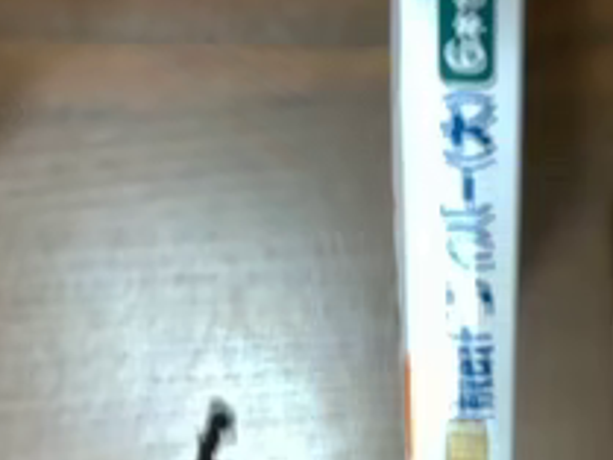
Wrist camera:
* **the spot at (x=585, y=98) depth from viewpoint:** 23.0 cm
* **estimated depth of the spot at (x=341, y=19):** 23.1 cm
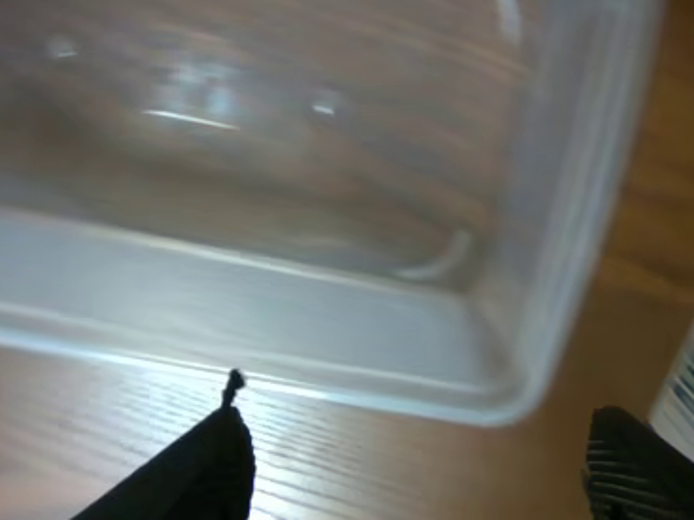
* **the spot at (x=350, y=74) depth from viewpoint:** 27.7 cm
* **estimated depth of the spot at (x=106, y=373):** 32.2 cm
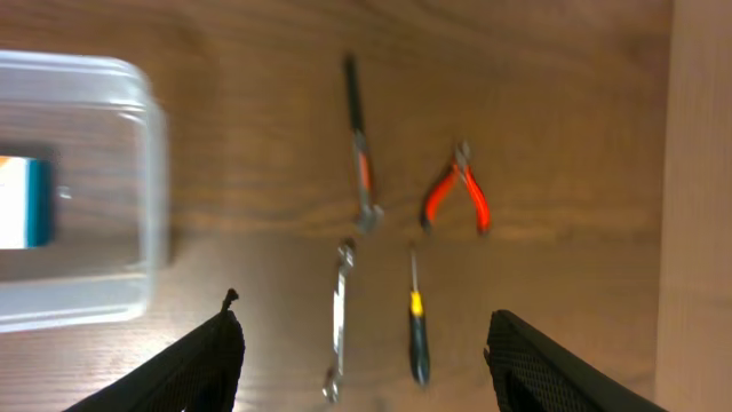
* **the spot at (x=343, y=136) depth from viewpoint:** 39.8 cm
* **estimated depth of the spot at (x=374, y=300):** 40.9 cm
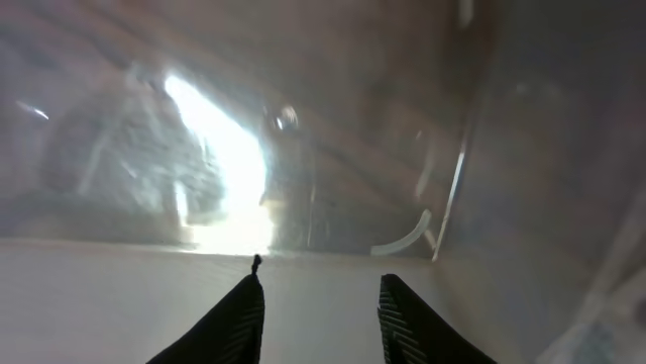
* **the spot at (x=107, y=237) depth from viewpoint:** 18.8 cm
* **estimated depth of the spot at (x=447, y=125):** 15.4 cm
